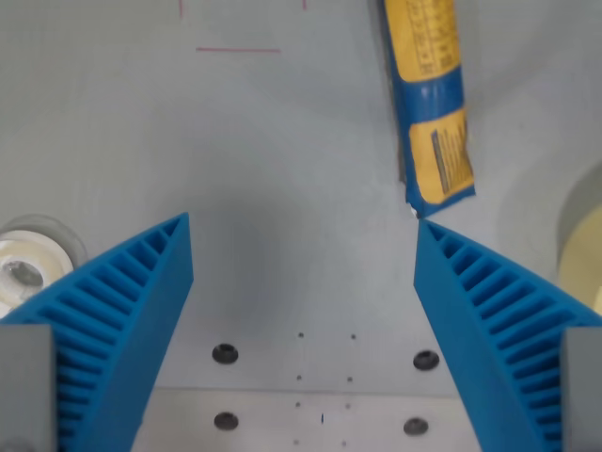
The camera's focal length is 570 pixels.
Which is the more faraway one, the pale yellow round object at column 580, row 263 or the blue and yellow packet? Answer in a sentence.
That's the pale yellow round object.

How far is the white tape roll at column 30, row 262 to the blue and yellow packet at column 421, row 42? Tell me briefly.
Around 26 cm, point to point.

